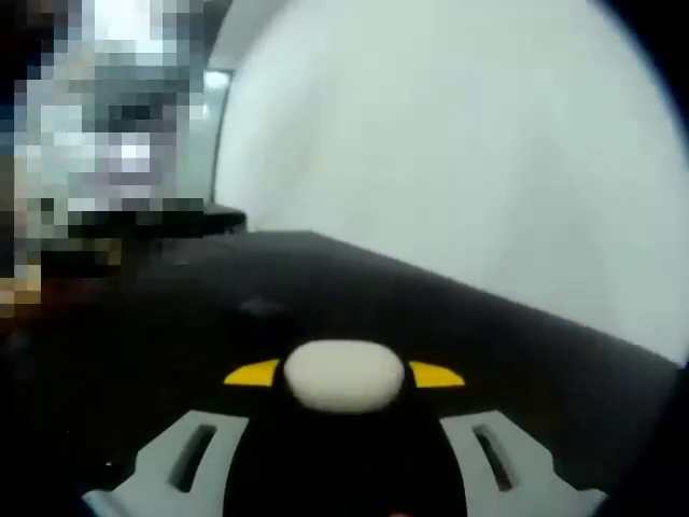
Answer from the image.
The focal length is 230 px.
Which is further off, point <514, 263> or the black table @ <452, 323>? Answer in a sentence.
That would be point <514, 263>.
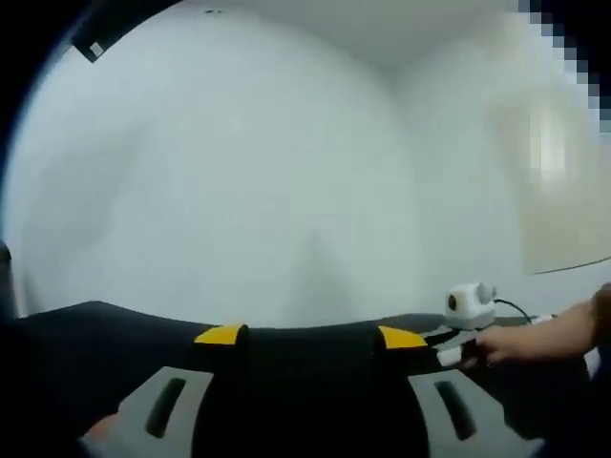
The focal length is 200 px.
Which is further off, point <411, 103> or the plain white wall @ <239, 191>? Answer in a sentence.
That would be point <411, 103>.
